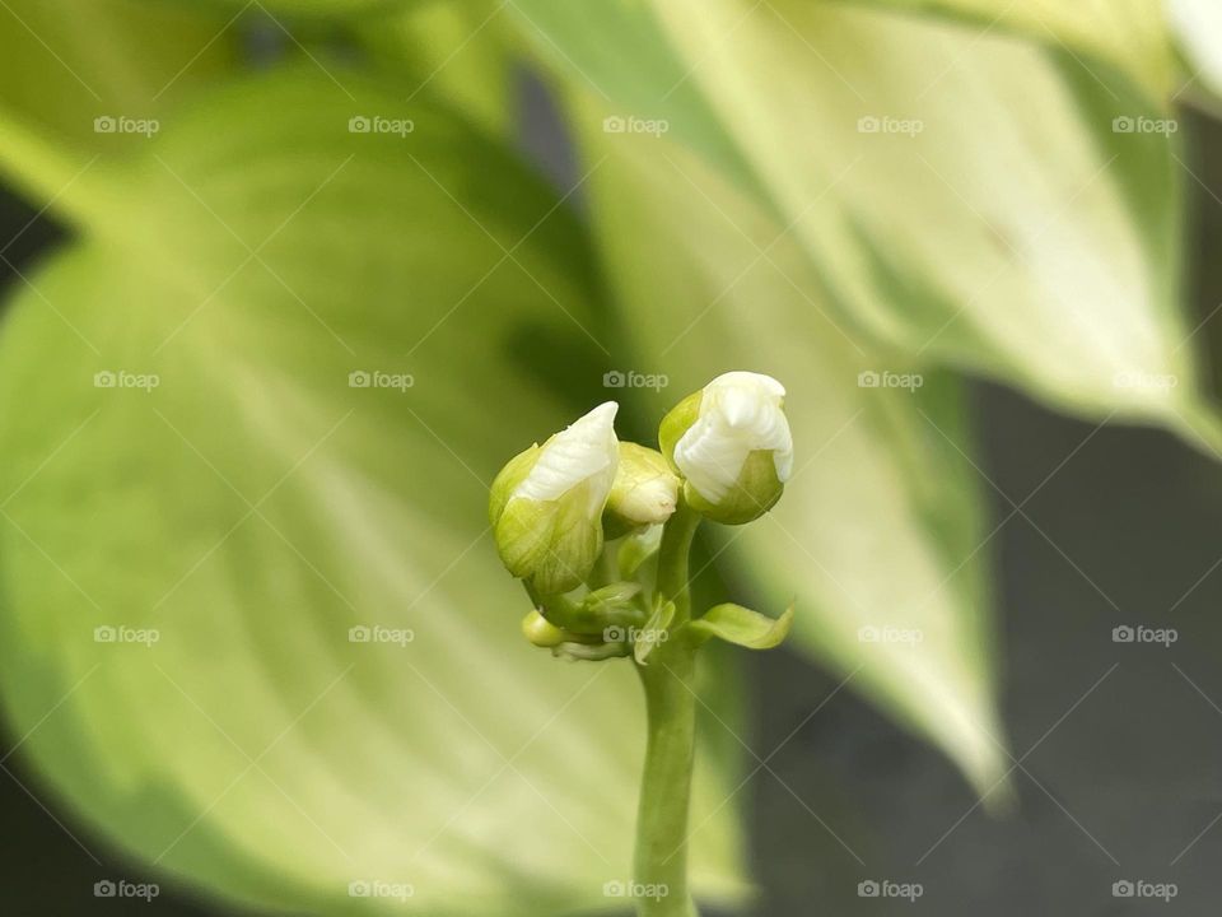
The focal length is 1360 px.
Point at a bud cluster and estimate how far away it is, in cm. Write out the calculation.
Position in the image: (626, 507)
Edges: (527, 586), (784, 390)
Size in pixels = √((784 − 527)² + (586 − 390)²) = 323 px
Real size ≈ 2.1 cm
Depth = focal length × real size / size in pixels = 1360 × 2.1 / 323 = 8.8 cm
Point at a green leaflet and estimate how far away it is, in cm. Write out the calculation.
Position in the image: (839, 447)
Edges: (600, 111), (1002, 768)
Size in pixels = √((1002 − 600)² + (768 − 111)²) = 770 px
Real size ≈ 6.9 cm
Depth = focal length × real size / size in pixels = 1360 × 6.9 / 770 = 12.2 cm
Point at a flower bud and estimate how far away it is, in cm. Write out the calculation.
Position in the image: (555, 503)
Edges: (527, 585), (609, 401)
Size in pixels = √((609 − 527)² + (585 − 401)²) = 201 px
Real size ≈ 1.3 cm
Depth = focal length × real size / size in pixels = 1360 × 1.3 / 201 = 8.8 cm
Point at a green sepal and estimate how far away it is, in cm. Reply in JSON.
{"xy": [741, 627], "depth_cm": 9.5}
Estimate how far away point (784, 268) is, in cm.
12.1
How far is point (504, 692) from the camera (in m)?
0.124
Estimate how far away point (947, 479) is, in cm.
12.3
